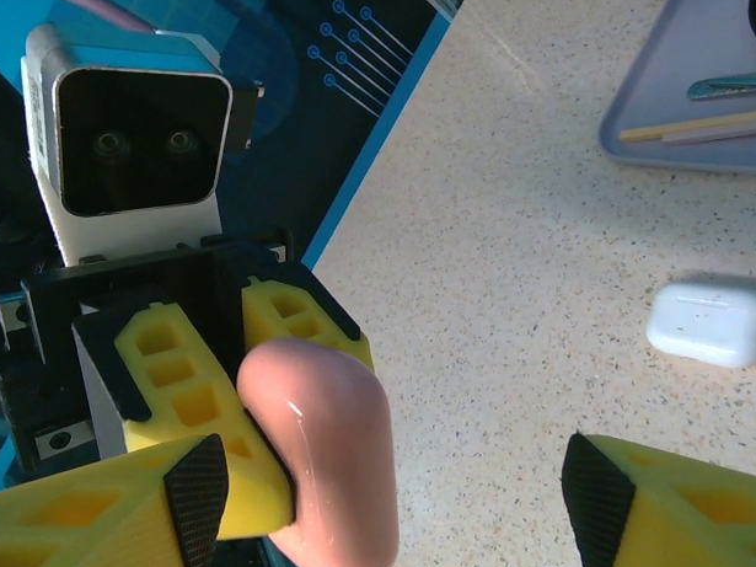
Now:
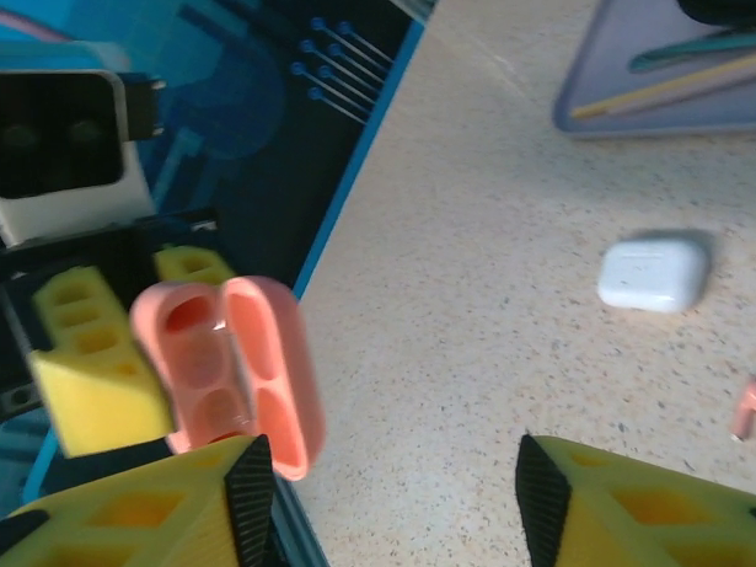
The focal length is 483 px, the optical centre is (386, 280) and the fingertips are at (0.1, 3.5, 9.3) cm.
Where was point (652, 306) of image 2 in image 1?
[709, 357]
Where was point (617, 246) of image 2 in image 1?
[672, 287]
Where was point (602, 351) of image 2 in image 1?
[645, 396]
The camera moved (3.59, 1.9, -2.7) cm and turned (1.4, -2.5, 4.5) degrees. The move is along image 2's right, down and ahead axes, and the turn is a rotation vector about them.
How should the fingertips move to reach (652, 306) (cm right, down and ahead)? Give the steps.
Same point in image 1: (709, 357)
Lens distortion: small
Without the rotation = (709, 357) rotated by (-1.4, 2.5, -4.5) degrees = (747, 344)
Parallax in x = 747 - 652 = 95 px
Pixels from centre = 747 - 386 = 361 px
Depth = (focal length * move right - pixels from centre * move ahead) / parallax = (483 * 3.59 - 361 * (-2.7)) / 95 = (1733.97 - (-974.7)) / 95 = 2708.67 / 95 = 28.5 cm
Right of the camera: about 15.9 cm
Down from the camera: about 1.6 cm
Offset = (right, down, depth) - fingertips = (15.9, 1.6, 28.5) - (0.1, 3.5, 9.3) = (15.8, -1.9, 19.2) cm
Between the fingers? no
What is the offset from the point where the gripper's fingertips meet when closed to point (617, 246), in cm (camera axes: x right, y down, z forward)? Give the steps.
Same point in image 1: (672, 287)
Lens distortion: small
Without the rotation = (672, 287) rotated by (-1.4, 2.5, -4.5) degrees = (701, 275)
Parallax in x = 701 - 617 = 84 px
Pixels from centre = 701 - 386 = 315 px
Depth = (focal length * move right - pixels from centre * move ahead) / parallax = (483 * 3.59 - 315 * (-2.7)) / 84 = (1733.97 - (-850.5)) / 84 = 2584.47 / 84 = 30.8 cm
Right of the camera = (x - centre x) * depth / focal length = (617 - 386) * 30.8 / 483 = 14.7 cm
Down from the camera = (y - centre y) * depth / focal length = (246 - 280) * 30.8 / 483 = -2.2 cm
Offset = (right, down, depth) - fingertips = (14.7, -2.2, 30.8) - (0.1, 3.5, 9.3) = (14.6, -5.7, 21.5) cm
Between the fingers? no
